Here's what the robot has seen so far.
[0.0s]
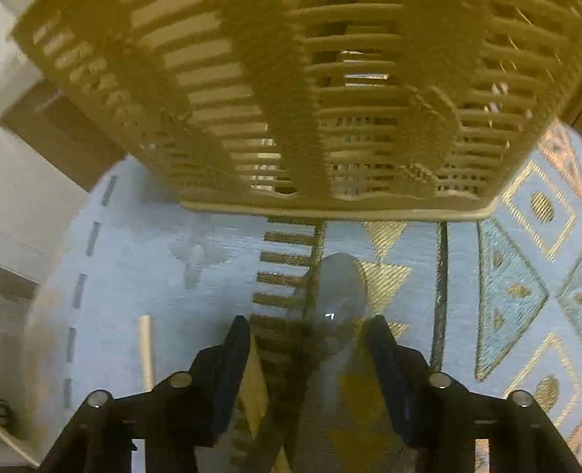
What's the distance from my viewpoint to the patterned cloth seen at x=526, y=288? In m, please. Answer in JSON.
{"result_m": 0.107}
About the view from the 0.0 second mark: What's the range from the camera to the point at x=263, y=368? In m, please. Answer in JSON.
{"result_m": 0.124}
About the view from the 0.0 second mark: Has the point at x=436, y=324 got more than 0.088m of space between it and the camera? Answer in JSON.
{"result": true}
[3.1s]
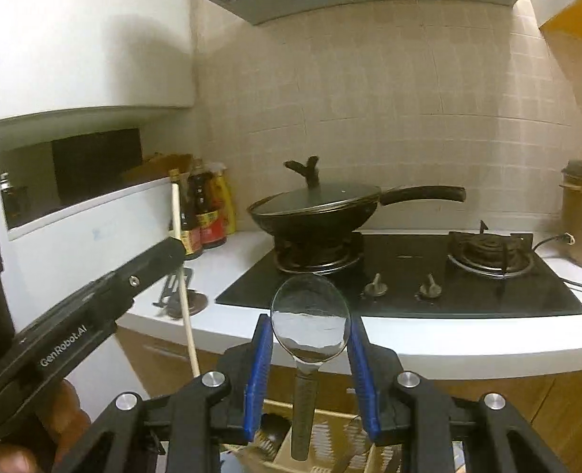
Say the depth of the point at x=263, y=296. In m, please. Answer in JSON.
{"result_m": 0.558}
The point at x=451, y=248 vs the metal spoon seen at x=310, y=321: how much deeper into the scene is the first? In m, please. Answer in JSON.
{"result_m": 0.467}
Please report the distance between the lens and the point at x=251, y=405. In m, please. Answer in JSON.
{"result_m": 0.069}
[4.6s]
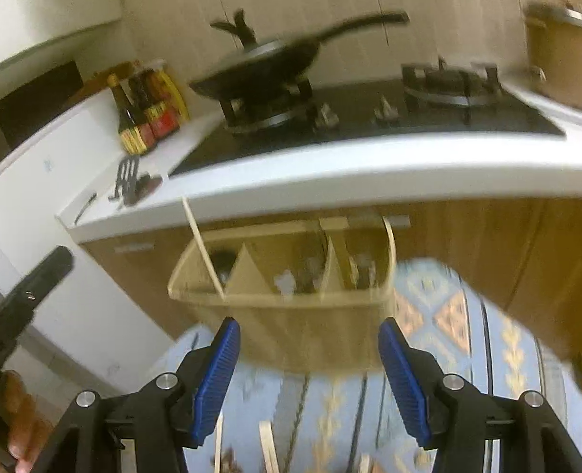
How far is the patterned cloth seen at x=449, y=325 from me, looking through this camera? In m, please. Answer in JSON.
{"result_m": 0.269}
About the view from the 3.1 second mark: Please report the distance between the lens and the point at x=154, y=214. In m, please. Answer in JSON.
{"result_m": 0.824}
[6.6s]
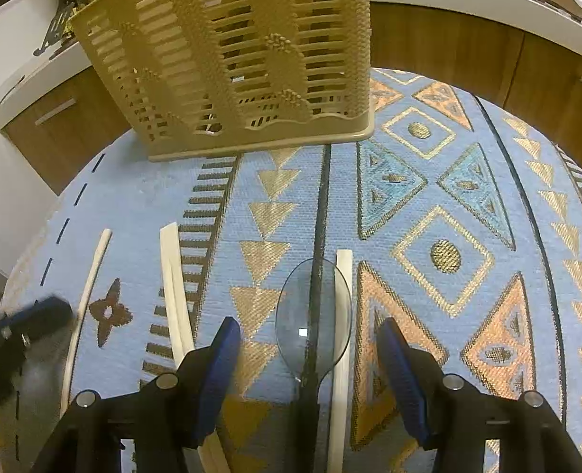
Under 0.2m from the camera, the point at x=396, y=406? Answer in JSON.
{"result": true}
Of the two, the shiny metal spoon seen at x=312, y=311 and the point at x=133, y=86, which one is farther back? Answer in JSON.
{"result": "point at x=133, y=86"}
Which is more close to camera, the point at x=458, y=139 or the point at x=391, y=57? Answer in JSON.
{"result": "point at x=458, y=139"}
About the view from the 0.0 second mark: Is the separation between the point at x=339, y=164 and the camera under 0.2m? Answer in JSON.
{"result": true}
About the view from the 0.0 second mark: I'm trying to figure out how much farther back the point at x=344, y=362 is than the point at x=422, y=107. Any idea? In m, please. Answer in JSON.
{"result_m": 0.045}
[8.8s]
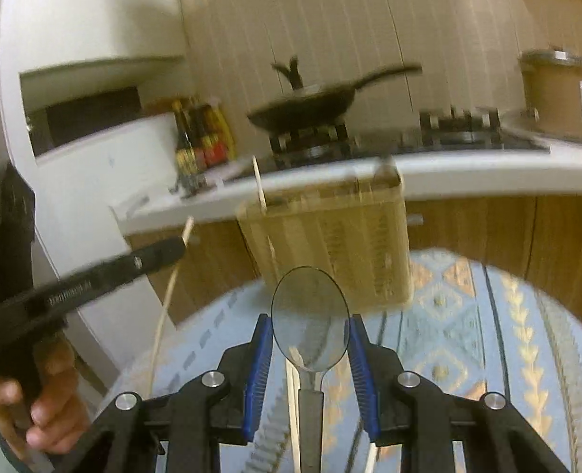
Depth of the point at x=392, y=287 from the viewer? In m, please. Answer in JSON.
{"result_m": 0.305}
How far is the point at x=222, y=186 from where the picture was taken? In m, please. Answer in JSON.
{"result_m": 0.648}
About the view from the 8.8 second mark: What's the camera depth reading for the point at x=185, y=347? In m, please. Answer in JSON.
{"result_m": 0.367}
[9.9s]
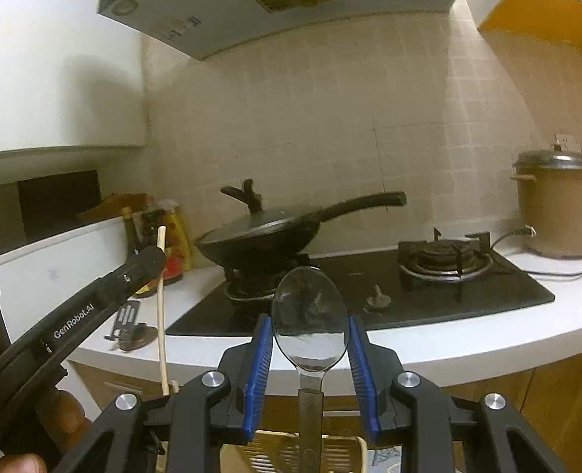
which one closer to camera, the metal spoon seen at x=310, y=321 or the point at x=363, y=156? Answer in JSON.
{"result": "metal spoon seen at x=310, y=321"}
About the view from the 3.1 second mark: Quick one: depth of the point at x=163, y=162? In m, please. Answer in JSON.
{"result_m": 0.898}
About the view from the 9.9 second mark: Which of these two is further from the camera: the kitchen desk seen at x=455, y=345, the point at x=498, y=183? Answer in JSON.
{"result": "point at x=498, y=183"}
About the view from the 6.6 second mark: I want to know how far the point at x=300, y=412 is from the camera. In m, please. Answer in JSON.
{"result_m": 0.108}
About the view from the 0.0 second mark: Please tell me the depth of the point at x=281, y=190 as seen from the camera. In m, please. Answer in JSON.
{"result_m": 0.133}
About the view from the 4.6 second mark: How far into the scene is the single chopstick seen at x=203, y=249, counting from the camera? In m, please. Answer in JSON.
{"result_m": 0.276}
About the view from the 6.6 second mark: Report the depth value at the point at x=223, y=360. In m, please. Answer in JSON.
{"result_m": 0.092}
